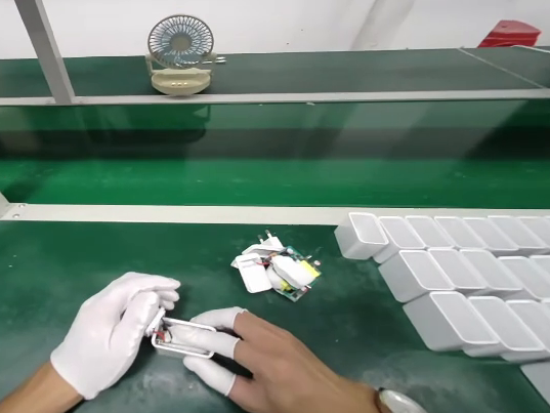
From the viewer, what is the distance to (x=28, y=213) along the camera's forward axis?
405mm

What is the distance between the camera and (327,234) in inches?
20.11

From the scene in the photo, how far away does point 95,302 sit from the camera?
27.3 cm

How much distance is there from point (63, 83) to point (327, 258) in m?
0.70

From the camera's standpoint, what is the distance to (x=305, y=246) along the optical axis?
48.5cm

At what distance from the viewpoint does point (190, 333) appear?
30.6cm

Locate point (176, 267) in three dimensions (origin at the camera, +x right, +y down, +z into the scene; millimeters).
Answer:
(-123, 105, 411)

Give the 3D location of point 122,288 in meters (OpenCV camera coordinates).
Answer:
(-0.137, 0.103, 0.285)

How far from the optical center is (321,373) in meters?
0.32

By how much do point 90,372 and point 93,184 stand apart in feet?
1.17

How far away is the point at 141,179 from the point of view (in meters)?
0.52

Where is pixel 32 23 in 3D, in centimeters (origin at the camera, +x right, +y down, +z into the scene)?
(-43.4, -45.5, 44.4)

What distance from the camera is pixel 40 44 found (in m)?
0.49

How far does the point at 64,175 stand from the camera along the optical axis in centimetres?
48.7
